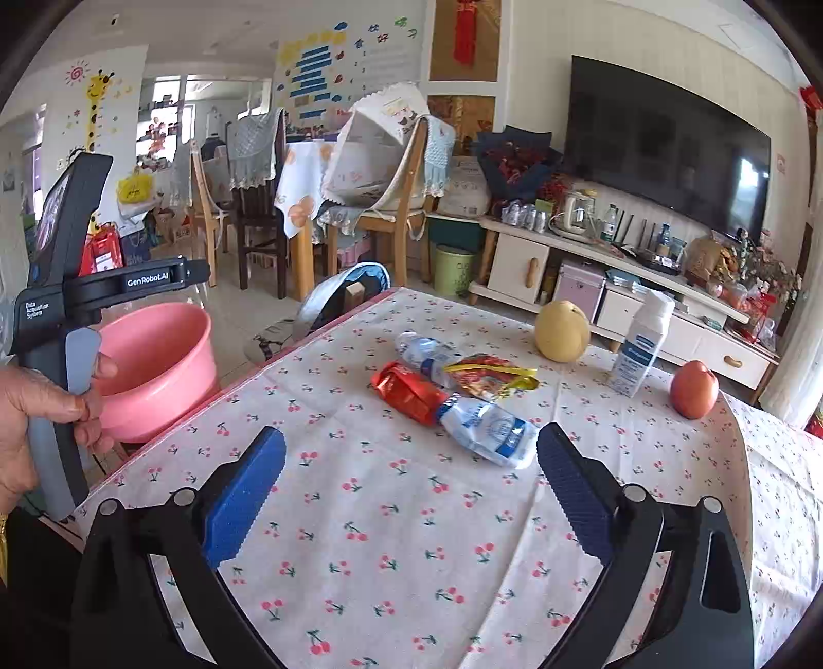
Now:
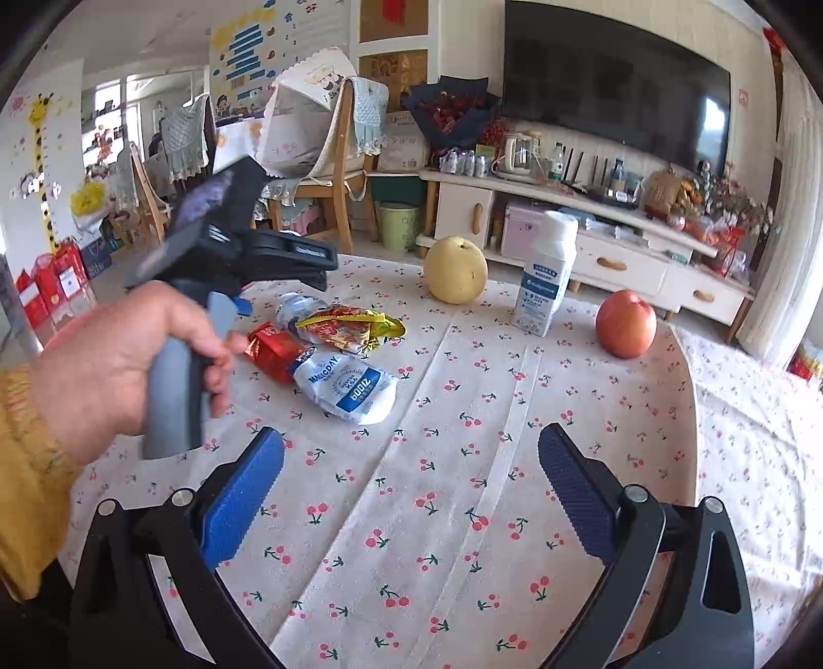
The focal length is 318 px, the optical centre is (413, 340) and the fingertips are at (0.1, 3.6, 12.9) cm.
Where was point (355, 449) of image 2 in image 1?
[509, 492]
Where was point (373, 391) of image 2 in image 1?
[523, 439]
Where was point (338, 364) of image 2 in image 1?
[485, 411]
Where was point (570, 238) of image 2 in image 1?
[670, 317]
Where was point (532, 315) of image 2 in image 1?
[626, 378]
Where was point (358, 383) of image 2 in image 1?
[511, 431]
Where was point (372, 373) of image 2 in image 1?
[519, 422]
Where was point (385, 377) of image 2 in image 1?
[531, 427]
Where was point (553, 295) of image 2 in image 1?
[647, 363]
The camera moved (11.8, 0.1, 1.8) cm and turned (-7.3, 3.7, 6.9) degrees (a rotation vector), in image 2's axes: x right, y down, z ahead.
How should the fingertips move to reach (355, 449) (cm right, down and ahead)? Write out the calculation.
In image 1: (509, 492)
Lens distortion: too large to triangulate
Estimated depth ≈ 22.7 cm
Right of the camera ≈ -4.4 cm
Down from the camera ≈ 8.2 cm
From the fingertips = (right, down, depth) - fingertips = (-4.4, 8.2, 22.7) - (0.1, 3.6, 12.9) = (-4.5, 4.6, 9.8) cm
Would closing now pinch that exact spot? no
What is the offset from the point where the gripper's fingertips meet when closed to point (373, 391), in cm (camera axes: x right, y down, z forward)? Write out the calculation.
In image 1: (523, 439)
Lens distortion: too large to triangulate
Estimated depth ≈ 24.7 cm
Right of the camera = (x - centre x) * depth / focal length = (373 - 413) * 24.7 / 318 = -3.1 cm
Down from the camera = (y - centre y) * depth / focal length = (391 - 340) * 24.7 / 318 = 4.0 cm
From the fingertips = (right, down, depth) - fingertips = (-3.1, 4.0, 24.7) - (0.1, 3.6, 12.9) = (-3.2, 0.4, 11.8) cm
Would closing now pinch that exact spot? no
